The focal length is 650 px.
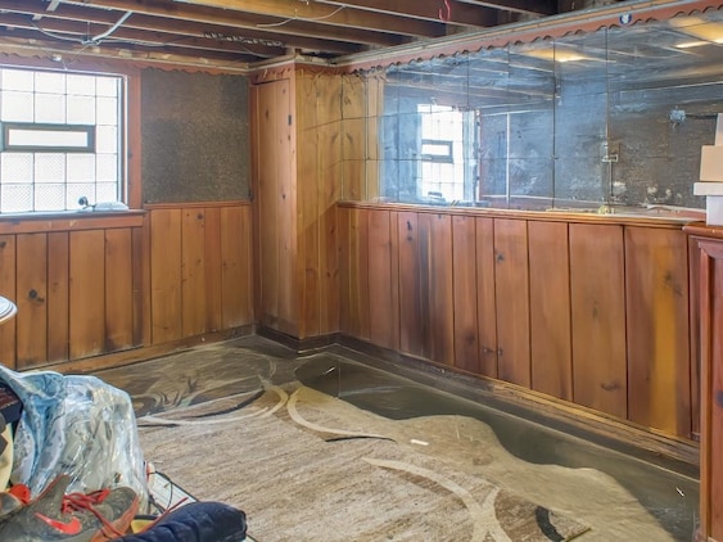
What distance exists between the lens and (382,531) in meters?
2.30

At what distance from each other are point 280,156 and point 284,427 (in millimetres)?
2124

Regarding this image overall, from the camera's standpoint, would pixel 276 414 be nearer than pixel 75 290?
Yes

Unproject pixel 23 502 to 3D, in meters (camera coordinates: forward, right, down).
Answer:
(1.51, -0.79, 0.54)

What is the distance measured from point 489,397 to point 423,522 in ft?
4.68

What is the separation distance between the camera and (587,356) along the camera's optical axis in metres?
3.22

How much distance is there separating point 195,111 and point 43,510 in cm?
362

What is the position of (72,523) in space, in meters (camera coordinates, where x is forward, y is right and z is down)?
(1.55, -0.69, 0.61)

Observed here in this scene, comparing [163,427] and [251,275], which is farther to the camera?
[251,275]

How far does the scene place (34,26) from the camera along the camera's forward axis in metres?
3.67

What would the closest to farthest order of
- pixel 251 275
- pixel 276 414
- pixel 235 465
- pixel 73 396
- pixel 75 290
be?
pixel 73 396
pixel 235 465
pixel 276 414
pixel 75 290
pixel 251 275

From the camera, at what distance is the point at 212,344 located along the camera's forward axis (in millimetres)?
4878

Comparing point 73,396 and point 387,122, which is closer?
point 73,396

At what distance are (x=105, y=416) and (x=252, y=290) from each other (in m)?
3.17

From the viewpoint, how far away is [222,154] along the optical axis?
484 cm

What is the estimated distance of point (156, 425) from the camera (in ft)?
10.8

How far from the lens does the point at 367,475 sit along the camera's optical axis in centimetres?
273

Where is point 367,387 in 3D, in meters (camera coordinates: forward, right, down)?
(3.94, 0.04, 0.70)

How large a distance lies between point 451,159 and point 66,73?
2.53 meters

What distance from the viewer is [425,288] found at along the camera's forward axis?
4.07 metres

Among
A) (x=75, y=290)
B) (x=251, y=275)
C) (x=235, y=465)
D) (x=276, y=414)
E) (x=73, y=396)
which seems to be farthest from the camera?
(x=251, y=275)

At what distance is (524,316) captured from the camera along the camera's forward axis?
349cm

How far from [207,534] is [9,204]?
336 centimetres
